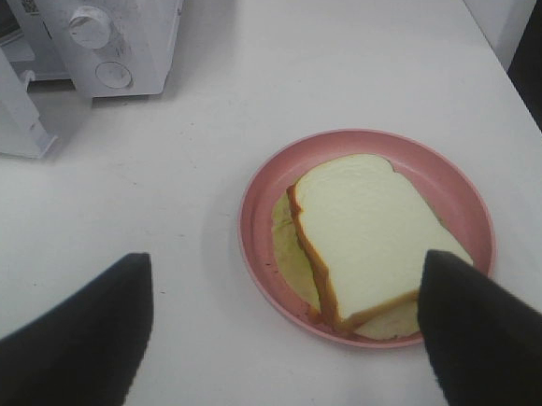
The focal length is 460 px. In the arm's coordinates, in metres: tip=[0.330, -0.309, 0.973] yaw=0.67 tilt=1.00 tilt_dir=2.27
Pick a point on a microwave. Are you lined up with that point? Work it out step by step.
Microwave: at (92, 22)
Spot straight below the gripper: below the picture
Gap right in the picture: about -0.178 m
Gap up in the picture: about 0.317 m
Picture right, in the arm's axes = (cos(yaw), sin(yaw)) = (cos(0.67), sin(0.67)) = (0.784, 0.621)
Picture up, in the arm's axes = (-sin(yaw), cos(yaw)) = (-0.621, 0.784)
Move = gap right * picture right + gap up * picture up = -0.178 * (0.784, 0.621) + 0.317 * (-0.621, 0.784) = (-0.336, 0.138) m
Goal = tip + move = (0.330, -0.309) + (-0.336, 0.138) = (-0.006, -0.171) m
Length of the move = sqrt((-0.336)^2 + 0.138^2) = 0.363 m
Lined up (within 0.02 m)? 0.363 >= 0.02, so no
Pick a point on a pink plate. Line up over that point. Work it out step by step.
Pink plate: at (449, 191)
Spot straight below the gripper: below the picture
Gap right in the picture: about 0.145 m
Gap up in the picture: about 0.183 m
Picture right, in the arm's axes = (cos(yaw), sin(yaw)) = (cos(0.67), sin(0.67)) = (0.784, 0.621)
Picture up, in the arm's axes = (-sin(yaw), cos(yaw)) = (-0.621, 0.784)
Move = gap right * picture right + gap up * picture up = 0.145 * (0.784, 0.621) + 0.183 * (-0.621, 0.784) = (0.000, 0.234) m
Goal = tip + move = (0.330, -0.309) + (0.000, 0.234) = (0.330, -0.075) m
Length of the move = sqrt(0.000^2 + 0.234^2) = 0.234 m
Lined up already (within 0.02 m)? 0.234 >= 0.02, so no
